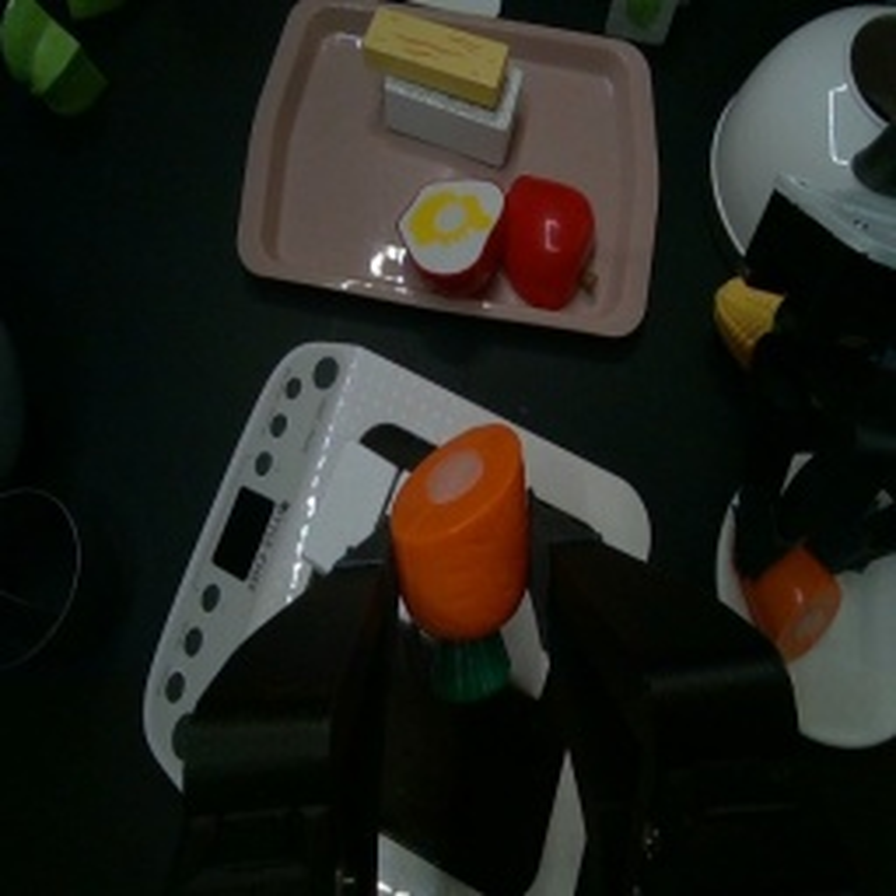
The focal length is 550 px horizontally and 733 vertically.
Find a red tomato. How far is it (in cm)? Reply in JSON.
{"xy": [551, 239], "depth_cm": 27.0}
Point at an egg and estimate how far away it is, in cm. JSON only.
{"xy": [449, 229], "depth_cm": 26.3}
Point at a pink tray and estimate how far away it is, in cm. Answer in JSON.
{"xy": [316, 159], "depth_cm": 31.9}
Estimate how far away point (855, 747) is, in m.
0.23
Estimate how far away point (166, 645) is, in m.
0.21
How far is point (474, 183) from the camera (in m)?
0.27
